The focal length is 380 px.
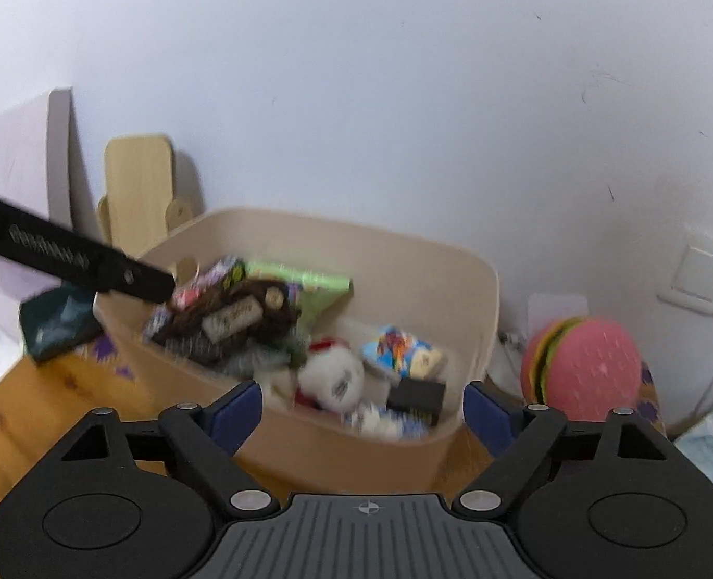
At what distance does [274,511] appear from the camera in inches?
2.23

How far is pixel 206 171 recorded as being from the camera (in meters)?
0.414

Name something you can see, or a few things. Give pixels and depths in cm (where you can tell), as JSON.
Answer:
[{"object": "tag", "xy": [236, 312], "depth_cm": 28.8}, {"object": "black block", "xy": [415, 398], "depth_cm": 29.6}, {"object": "colourful small box", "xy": [402, 354], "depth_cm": 34.8}, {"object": "burger-shaped toy", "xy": [585, 364], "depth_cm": 23.2}, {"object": "beige storage bin", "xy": [480, 307]}]

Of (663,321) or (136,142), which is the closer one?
(663,321)

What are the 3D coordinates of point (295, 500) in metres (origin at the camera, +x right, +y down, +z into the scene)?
(-0.010, 0.035, 0.059)

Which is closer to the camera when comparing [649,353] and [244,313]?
[244,313]

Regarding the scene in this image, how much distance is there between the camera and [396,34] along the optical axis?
281 mm

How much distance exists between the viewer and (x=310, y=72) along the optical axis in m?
0.322

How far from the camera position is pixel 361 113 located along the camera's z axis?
33.1 centimetres

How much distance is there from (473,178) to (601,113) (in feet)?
0.437

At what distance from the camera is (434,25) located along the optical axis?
0.875 ft

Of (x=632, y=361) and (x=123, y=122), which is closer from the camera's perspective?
(x=632, y=361)

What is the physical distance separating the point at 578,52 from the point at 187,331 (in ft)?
1.243

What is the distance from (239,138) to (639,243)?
0.415 metres

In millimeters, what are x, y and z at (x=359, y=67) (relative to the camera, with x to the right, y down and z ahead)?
(2, -196, 307)

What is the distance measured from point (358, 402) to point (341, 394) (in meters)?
0.017

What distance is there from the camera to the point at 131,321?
29.8 centimetres

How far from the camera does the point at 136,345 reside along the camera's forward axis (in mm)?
226
